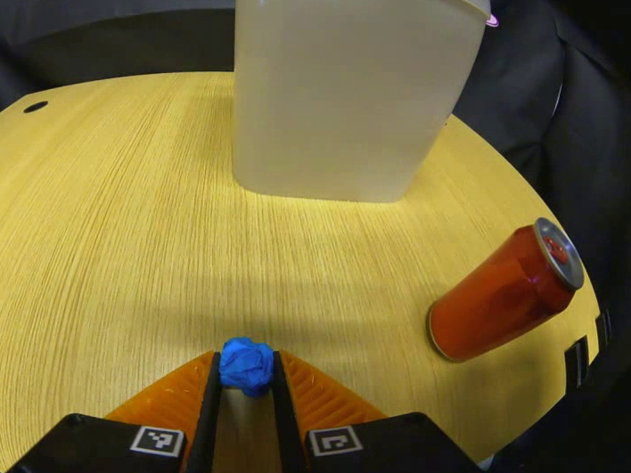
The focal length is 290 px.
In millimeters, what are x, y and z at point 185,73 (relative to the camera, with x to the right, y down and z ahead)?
(-227, -366, 426)

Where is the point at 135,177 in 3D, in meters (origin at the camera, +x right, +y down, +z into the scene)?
(-0.150, -0.060, 0.204)

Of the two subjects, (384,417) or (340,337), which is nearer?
(384,417)

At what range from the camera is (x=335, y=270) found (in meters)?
0.194

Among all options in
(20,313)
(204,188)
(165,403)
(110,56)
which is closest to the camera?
(165,403)

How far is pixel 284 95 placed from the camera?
0.160 metres

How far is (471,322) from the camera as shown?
144mm

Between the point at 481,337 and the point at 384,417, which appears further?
the point at 481,337

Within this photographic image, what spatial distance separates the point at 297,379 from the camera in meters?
0.111

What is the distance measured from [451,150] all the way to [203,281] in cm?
41.6

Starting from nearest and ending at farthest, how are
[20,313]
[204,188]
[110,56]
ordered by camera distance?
1. [20,313]
2. [204,188]
3. [110,56]

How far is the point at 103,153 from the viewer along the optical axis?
215mm

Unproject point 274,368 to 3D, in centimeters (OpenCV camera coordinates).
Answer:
(-1.7, 7.3, 12.4)

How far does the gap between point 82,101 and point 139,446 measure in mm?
507

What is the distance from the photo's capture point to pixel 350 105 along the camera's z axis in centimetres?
17.2

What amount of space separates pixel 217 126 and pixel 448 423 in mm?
378

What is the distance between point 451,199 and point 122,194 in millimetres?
328

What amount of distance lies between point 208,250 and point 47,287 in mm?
117

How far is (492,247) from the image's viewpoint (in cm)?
26.2

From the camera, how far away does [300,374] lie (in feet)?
0.380

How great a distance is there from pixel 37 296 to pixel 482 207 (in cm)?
43.8

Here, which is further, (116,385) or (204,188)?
(204,188)

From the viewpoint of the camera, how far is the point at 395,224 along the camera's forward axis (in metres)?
0.243
